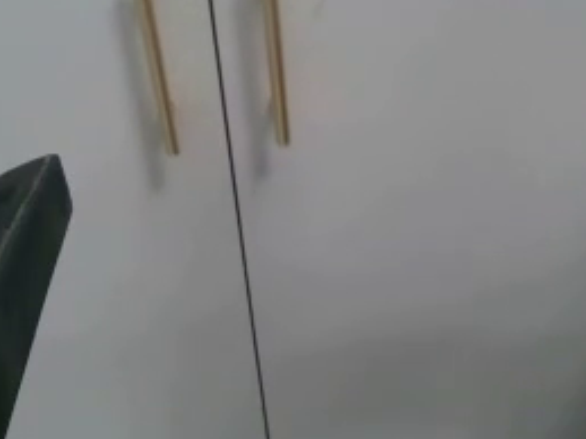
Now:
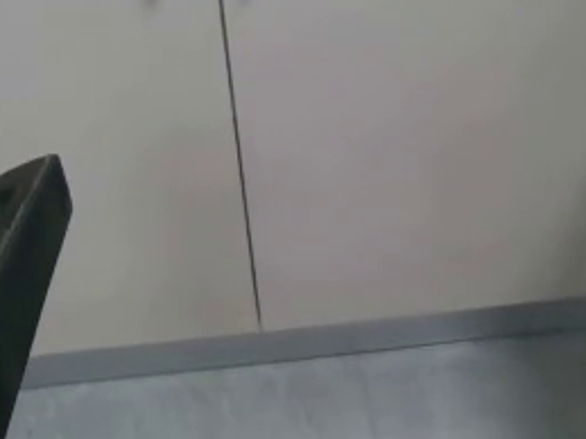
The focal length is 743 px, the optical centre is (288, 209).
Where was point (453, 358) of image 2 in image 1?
out of view
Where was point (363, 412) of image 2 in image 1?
out of view
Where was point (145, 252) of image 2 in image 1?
[150, 413]
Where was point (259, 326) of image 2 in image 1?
out of view
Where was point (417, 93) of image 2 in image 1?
[445, 261]
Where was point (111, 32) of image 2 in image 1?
[114, 215]
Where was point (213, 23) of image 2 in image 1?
[226, 203]
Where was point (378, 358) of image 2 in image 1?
out of view
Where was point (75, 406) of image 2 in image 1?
out of view
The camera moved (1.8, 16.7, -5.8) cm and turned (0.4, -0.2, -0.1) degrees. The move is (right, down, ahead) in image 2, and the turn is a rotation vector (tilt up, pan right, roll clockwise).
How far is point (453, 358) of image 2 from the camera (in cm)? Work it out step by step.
Match in image 1: out of view, so can't triangulate
Depth by eye ≈ 99.3 cm
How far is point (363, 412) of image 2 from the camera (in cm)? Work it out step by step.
Match in image 1: out of view, so can't triangulate
Depth by eye ≈ 94.4 cm
